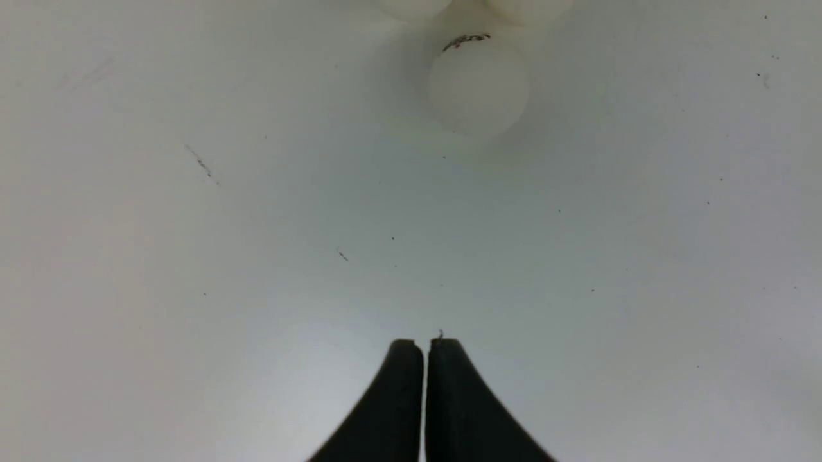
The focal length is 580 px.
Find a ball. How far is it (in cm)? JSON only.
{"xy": [478, 79], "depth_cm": 21.5}
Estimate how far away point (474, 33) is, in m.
0.249
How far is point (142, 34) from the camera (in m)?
0.244
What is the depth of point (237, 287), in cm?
24.8
